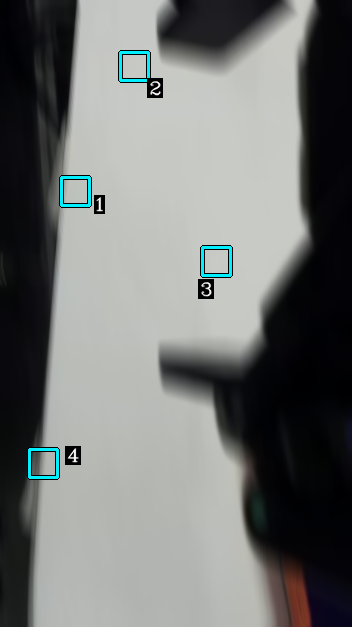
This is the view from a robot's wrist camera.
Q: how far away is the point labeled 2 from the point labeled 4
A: 25.9 cm
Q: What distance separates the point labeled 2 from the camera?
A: 34.2 cm
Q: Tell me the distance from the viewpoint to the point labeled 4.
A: 33.2 cm
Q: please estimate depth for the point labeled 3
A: 35.8 cm
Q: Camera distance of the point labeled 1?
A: 33.0 cm
